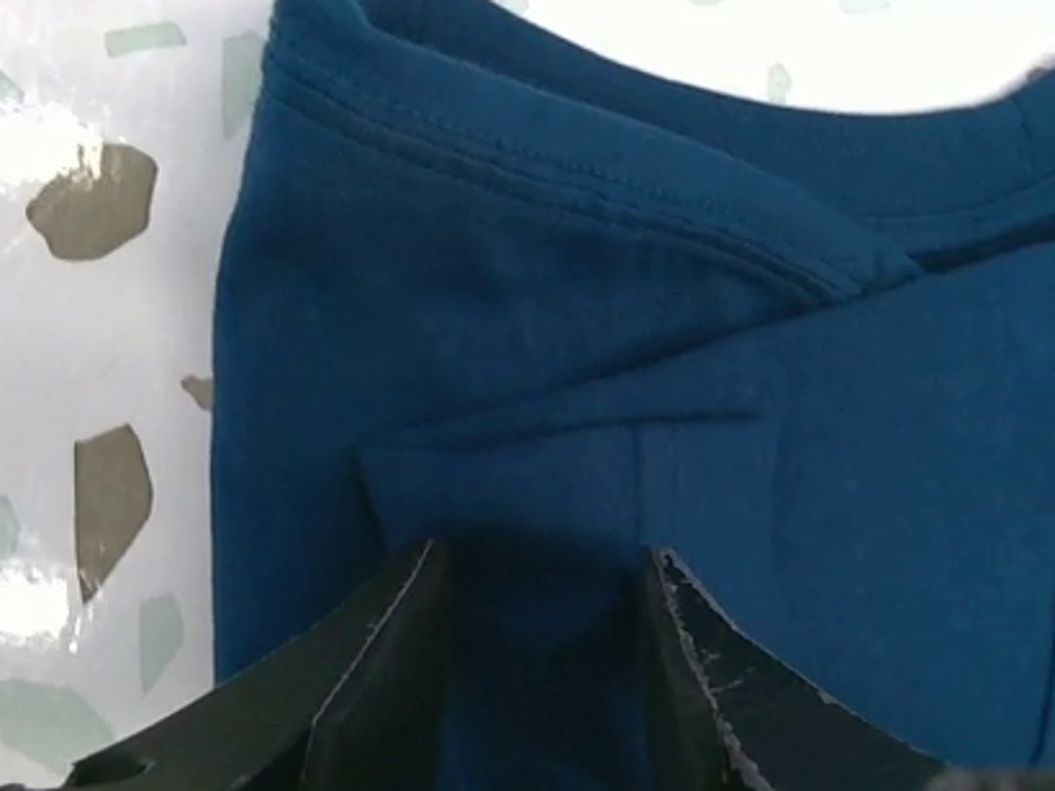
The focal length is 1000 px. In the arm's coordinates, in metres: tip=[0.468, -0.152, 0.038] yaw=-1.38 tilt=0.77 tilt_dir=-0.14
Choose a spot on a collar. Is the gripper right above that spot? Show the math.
Collar: at (786, 240)
Going straight down, the gripper lands at: (527, 551)
Gap right in the image ≈ 0.044 m
Gap up in the image ≈ 0.050 m
Image right, in the arm's axes = (cos(yaw), sin(yaw)) = (cos(-1.38), sin(-1.38)) = (0.190, -0.982)
Image up, in the arm's axes = (-sin(yaw), cos(yaw)) = (0.982, 0.190)
Move = gap right * image right + gap up * image up = 0.044 * (0.190, -0.982) + 0.050 * (0.982, 0.190) = (0.057, -0.034) m
Target = tip + move = (0.468, -0.152) + (0.057, -0.034) = (0.525, -0.186) m
Length of the move = sqrt(0.057^2 + (-0.034)^2) = 0.066 m
Lined up (within 0.02 m)? 0.066 >= 0.02, so no
